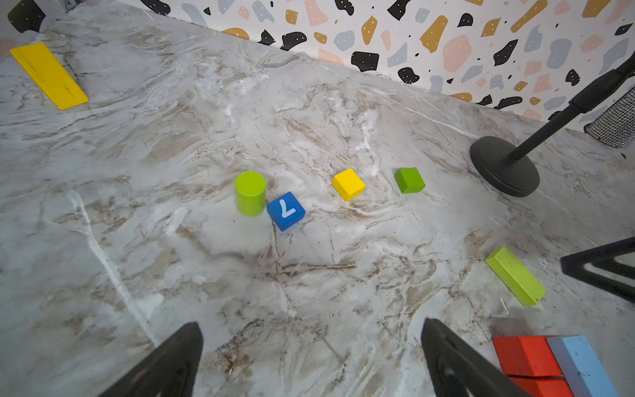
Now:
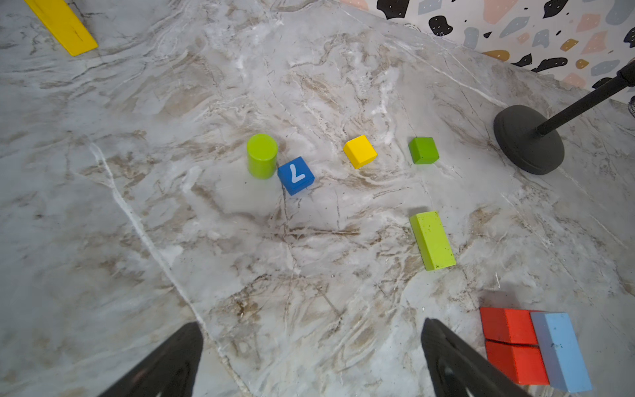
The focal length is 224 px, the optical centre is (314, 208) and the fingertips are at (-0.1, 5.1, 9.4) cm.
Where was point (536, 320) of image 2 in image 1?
[555, 346]
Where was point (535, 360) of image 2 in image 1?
[564, 394]
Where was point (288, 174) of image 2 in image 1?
[278, 210]
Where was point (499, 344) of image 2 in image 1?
[522, 379]
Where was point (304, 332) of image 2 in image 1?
[304, 387]
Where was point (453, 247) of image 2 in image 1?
[453, 274]
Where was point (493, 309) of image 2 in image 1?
[506, 339]
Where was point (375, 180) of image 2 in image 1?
[366, 210]
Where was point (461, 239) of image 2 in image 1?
[460, 265]
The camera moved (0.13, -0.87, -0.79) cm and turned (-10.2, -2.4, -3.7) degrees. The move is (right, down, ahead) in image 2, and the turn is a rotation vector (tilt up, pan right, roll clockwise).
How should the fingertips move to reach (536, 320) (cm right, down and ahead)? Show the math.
Match in image 1: (555, 346)
Lens distortion: small
Without the rotation = (555, 346) rotated by (10.2, 2.4, 3.7) degrees = (544, 315)
Parallax in x = 544 − 536 = 8 px, too small to triangulate
Depth ≈ 22.1 cm
Right of the camera ≈ 22.1 cm
Down from the camera ≈ 10.3 cm
From the fingertips = (right, down, depth) − fingertips = (22.1, 10.3, 22.1) − (-0.1, 5.1, 9.4) = (22.2, 5.2, 12.7) cm
Between the fingers? no
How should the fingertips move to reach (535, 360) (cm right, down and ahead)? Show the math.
Match in image 1: (564, 394)
Lens distortion: small
Without the rotation = (564, 394) rotated by (10.2, 2.4, 3.7) degrees = (542, 355)
Parallax in x = 542 − 535 = 7 px, too small to triangulate
Depth ≈ 21.4 cm
Right of the camera ≈ 21.3 cm
Down from the camera ≈ 13.5 cm
From the fingertips = (right, down, depth) − fingertips = (21.3, 13.5, 21.4) − (-0.1, 5.1, 9.4) = (21.4, 8.4, 12.0) cm
Between the fingers? no
